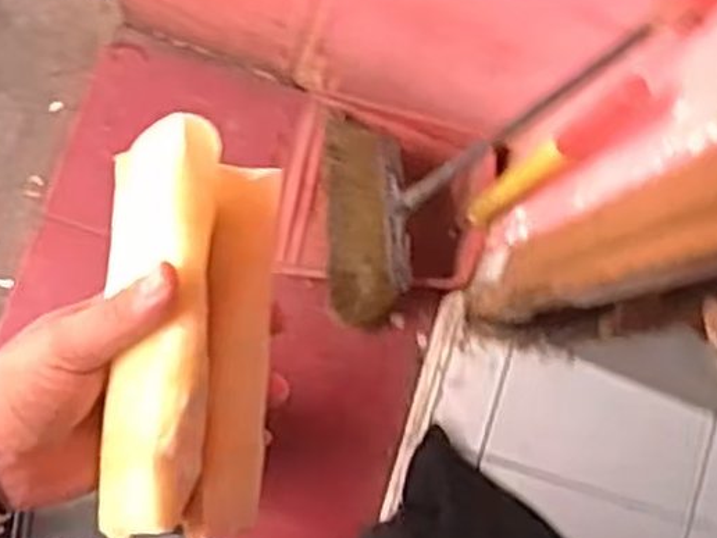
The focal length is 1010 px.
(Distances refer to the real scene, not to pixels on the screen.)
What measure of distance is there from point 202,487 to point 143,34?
1.138m

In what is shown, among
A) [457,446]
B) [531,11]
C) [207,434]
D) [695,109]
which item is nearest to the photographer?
[207,434]

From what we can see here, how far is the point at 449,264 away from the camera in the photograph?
1428 millimetres

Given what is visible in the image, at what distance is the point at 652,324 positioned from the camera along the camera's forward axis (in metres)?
1.162

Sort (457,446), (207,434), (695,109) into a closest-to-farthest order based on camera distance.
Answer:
(207,434)
(695,109)
(457,446)

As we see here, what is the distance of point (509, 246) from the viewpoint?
4.149 ft

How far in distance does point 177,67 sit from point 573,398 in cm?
72.3

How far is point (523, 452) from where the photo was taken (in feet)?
4.546

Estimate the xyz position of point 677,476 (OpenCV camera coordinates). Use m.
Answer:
(0.434, 0.283, 1.398)

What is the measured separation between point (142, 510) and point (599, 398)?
110.5cm

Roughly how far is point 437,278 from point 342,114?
10.57 inches

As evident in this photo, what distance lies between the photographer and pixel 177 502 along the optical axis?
1.271 feet

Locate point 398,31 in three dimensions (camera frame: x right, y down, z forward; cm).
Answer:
(4.7, -28.4, 122.3)

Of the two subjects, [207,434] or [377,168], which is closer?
[207,434]

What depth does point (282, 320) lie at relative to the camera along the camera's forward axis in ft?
4.626

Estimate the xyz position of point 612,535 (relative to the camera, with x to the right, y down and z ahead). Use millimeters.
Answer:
(349, 368, 1409)

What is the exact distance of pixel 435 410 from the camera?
4.473 ft

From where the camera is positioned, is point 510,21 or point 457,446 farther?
point 457,446

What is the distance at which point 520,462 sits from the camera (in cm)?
138.5

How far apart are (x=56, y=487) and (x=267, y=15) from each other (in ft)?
3.135

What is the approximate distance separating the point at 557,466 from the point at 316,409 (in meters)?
0.342

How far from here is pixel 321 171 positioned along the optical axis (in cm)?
144.9

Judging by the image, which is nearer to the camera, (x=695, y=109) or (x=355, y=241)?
(x=695, y=109)
